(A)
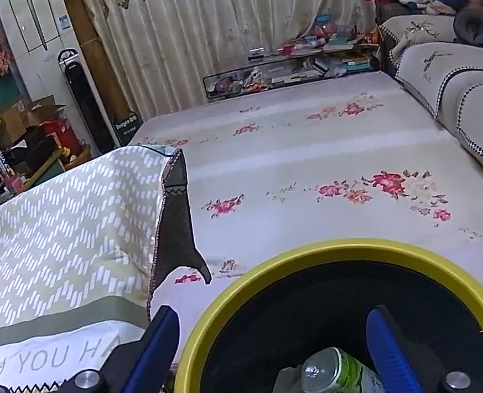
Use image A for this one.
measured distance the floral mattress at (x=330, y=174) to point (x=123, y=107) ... 2.13 m.
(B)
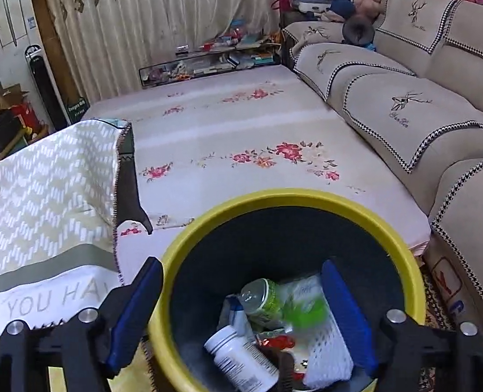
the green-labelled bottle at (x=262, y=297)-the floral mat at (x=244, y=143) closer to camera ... The green-labelled bottle.
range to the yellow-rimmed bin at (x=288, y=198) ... 0.28 m.
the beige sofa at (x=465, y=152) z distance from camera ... 0.64 m.
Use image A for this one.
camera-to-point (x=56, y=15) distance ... 2.04 m.
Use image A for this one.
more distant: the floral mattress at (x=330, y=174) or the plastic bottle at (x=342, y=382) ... The floral mattress.
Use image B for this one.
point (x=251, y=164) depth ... 1.12 m.
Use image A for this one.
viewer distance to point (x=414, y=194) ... 1.00 m.
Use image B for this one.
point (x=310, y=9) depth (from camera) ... 1.70 m.
